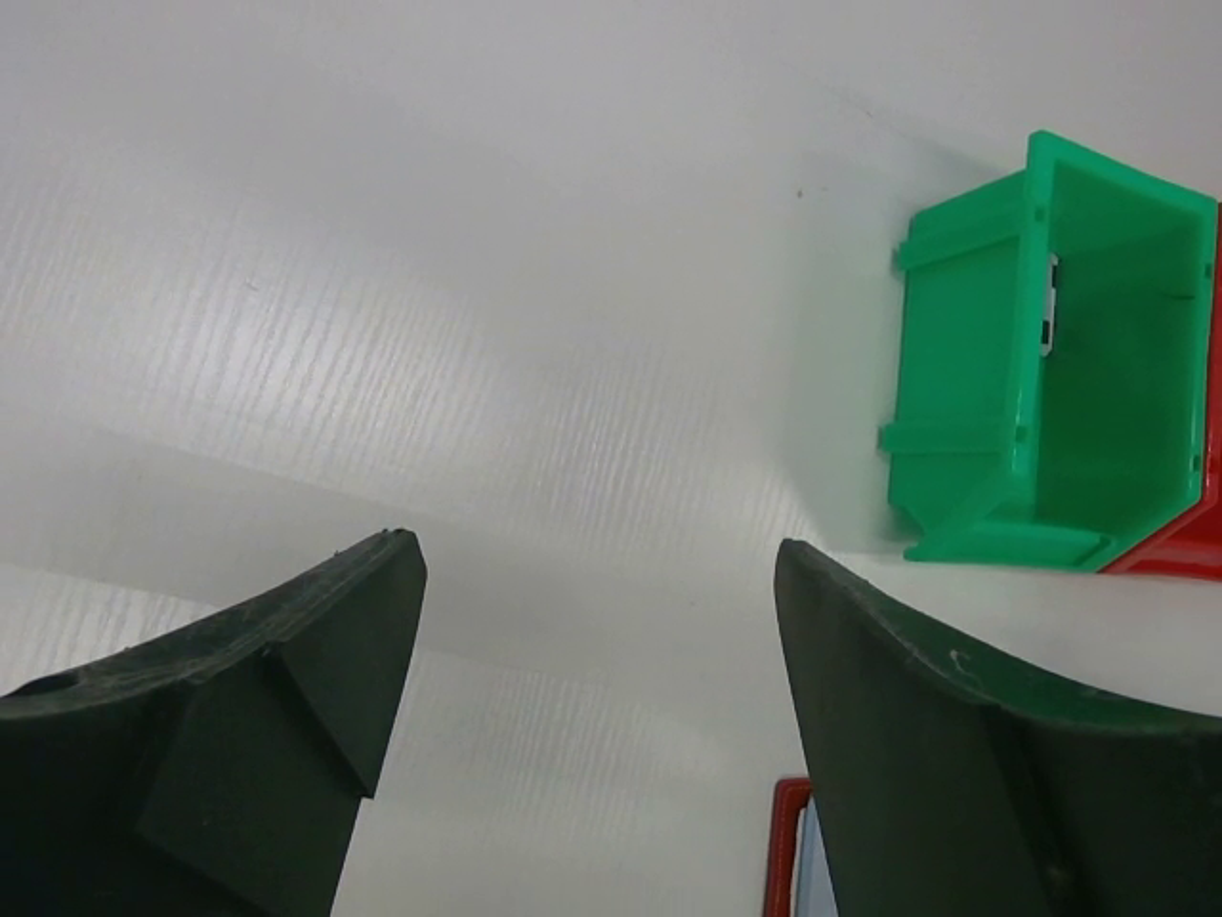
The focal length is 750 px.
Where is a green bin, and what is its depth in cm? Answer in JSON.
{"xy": [1016, 266], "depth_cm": 29.8}
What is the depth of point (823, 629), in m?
0.112
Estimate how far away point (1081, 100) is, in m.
0.420
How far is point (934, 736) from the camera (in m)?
0.072
